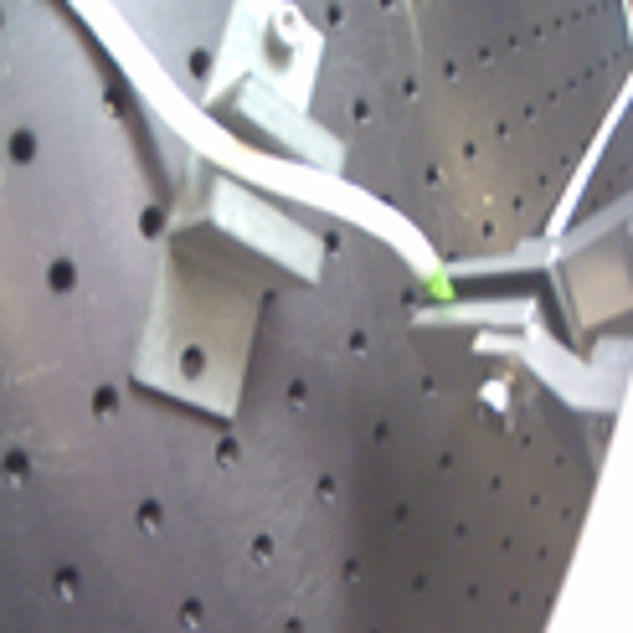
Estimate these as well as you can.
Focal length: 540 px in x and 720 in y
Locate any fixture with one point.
(239, 249)
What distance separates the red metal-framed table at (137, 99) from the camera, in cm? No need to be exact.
I don't see the red metal-framed table anywhere in the frame.
